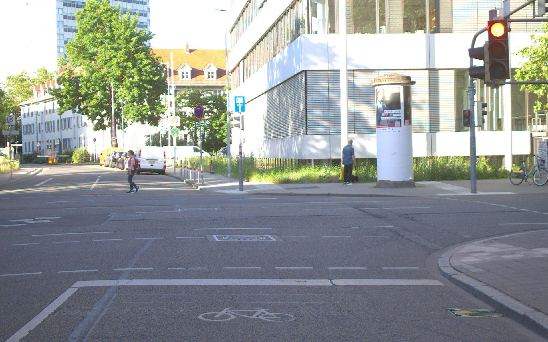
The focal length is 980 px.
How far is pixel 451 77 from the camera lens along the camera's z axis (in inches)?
1879

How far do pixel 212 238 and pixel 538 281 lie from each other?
6.87m

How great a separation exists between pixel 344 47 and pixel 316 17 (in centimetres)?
198

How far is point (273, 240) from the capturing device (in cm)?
1645

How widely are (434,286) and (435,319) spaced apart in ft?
7.16

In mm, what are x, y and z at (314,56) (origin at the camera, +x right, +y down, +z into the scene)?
(2020, -5298, 46882)

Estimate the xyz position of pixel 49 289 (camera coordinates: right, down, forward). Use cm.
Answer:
(-255, 138, 1119)

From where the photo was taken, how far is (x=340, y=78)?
47146 mm

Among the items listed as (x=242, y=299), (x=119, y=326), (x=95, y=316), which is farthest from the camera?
(x=242, y=299)

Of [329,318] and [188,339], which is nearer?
[188,339]

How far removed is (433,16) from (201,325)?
44315mm

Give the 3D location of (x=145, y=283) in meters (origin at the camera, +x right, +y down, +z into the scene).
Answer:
(-1.47, 1.33, 11.30)

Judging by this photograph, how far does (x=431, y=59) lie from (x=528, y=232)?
99.6 ft

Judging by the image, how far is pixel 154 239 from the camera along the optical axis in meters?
16.7

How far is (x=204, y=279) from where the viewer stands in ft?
38.4

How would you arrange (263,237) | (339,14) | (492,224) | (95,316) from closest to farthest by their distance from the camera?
(95,316), (263,237), (492,224), (339,14)

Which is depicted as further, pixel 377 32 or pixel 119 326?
pixel 377 32

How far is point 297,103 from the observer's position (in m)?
53.3

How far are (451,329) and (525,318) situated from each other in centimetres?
84

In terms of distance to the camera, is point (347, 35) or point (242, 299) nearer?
point (242, 299)

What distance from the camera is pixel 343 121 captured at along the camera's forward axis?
47.2 meters

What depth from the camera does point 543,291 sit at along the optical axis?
10353 mm

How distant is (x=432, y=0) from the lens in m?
52.2
